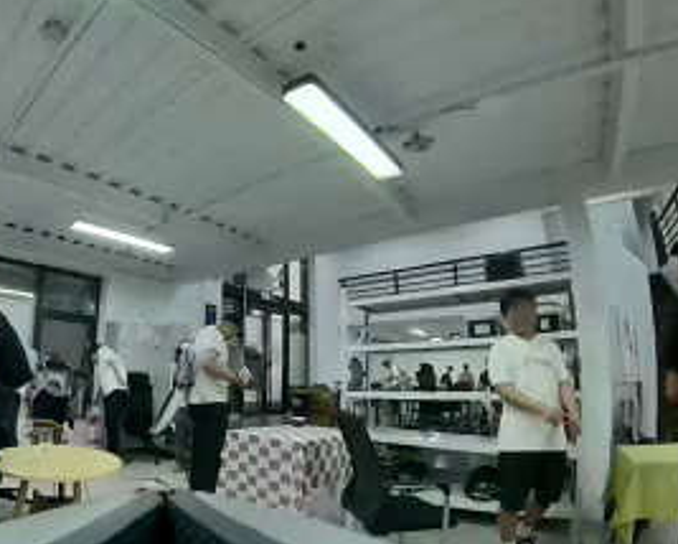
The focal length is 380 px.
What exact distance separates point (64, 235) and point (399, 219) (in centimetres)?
414.7

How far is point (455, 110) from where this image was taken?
2581 millimetres

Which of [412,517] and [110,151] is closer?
[412,517]

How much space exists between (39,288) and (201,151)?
344.0 cm

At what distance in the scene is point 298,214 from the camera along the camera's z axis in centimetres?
440.3

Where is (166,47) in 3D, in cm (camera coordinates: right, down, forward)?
(-86.8, -131.8, 191.0)

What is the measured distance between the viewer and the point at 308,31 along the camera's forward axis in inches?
80.24

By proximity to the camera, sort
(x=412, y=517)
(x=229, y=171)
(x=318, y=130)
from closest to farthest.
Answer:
(x=412, y=517) → (x=318, y=130) → (x=229, y=171)

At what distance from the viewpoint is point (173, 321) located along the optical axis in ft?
17.880

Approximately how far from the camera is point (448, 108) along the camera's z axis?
8.656 ft

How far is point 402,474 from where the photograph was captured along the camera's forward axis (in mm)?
3340

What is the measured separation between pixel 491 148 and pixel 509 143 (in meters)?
0.150

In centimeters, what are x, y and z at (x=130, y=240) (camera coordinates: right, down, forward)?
(-212.0, -37.7, 362.7)

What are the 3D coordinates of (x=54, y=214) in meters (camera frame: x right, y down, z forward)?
(-3.135, -0.749, 3.558)

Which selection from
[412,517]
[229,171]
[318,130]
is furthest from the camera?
[229,171]

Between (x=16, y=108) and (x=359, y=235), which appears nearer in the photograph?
(x=16, y=108)

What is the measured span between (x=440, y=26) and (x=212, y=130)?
1671 millimetres

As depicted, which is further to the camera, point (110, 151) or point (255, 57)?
point (110, 151)

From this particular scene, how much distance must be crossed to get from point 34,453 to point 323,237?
158.52 inches

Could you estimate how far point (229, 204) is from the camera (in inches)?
155.49

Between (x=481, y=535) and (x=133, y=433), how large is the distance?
4034mm

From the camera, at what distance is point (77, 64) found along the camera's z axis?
71.50 inches

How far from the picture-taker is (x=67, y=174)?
2780mm
